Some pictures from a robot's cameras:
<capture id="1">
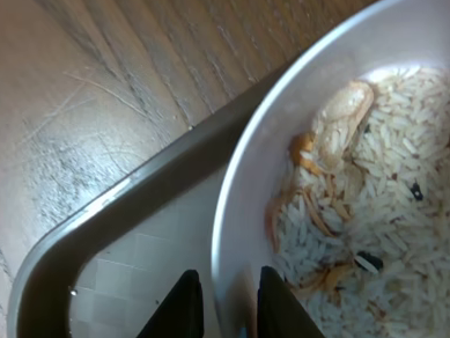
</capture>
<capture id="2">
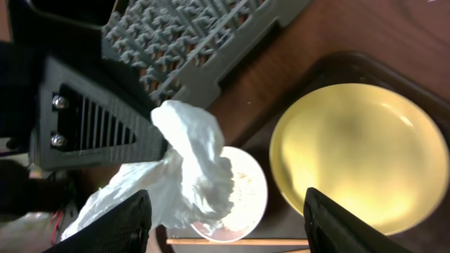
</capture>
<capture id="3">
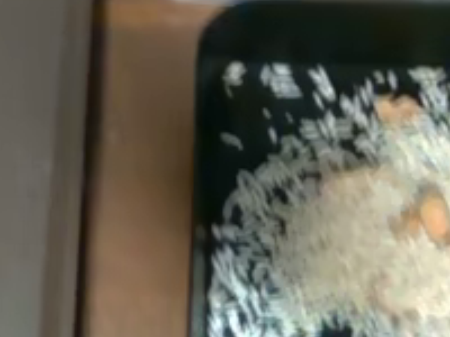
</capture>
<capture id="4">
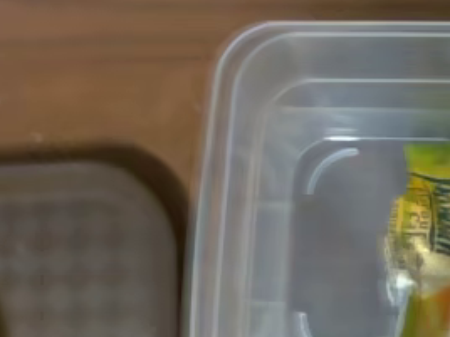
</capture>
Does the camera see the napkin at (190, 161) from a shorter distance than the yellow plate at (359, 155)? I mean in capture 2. Yes.
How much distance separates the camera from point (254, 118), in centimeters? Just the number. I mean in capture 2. 35.7
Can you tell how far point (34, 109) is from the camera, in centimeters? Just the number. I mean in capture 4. 30.6
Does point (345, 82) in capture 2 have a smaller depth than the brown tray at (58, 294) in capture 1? No.
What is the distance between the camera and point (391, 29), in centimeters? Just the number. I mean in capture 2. 31.8
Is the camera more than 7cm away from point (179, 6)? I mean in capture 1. Yes.
